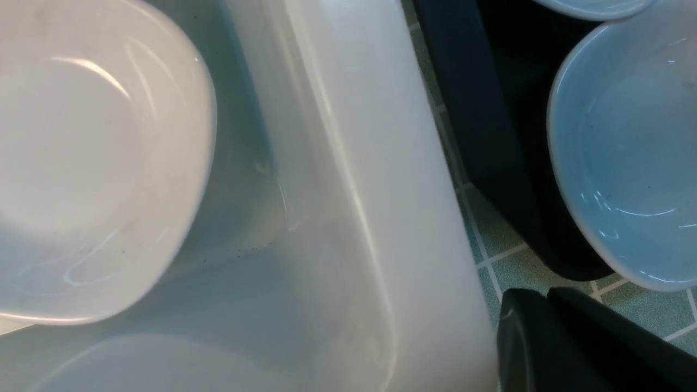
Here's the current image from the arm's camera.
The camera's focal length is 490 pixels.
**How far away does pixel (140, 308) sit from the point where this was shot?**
I'd estimate 222 millimetres.

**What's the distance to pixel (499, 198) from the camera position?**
The camera is 208 millimetres from pixel (499, 198).

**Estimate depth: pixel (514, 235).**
Close to 245 millimetres.

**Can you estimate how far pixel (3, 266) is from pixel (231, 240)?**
Around 90 millimetres.

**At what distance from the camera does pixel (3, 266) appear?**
197 millimetres.

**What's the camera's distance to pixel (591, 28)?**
Maybe 241 millimetres.

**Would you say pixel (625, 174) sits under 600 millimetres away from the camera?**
yes

